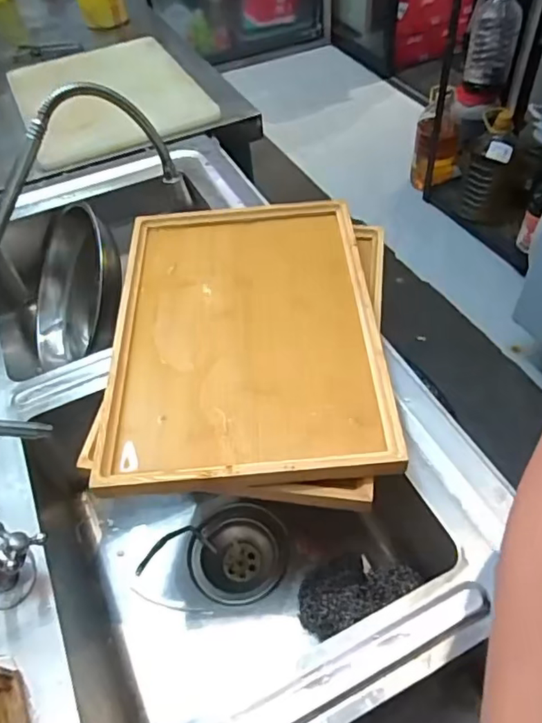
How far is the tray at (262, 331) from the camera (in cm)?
55.9
